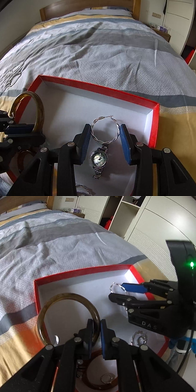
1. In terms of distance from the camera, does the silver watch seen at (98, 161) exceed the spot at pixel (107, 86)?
No
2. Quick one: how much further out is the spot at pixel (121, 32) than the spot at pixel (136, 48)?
11.3 cm
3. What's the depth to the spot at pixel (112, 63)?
18.9 cm
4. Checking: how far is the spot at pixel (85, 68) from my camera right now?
19.2 cm
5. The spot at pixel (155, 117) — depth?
9.3 cm
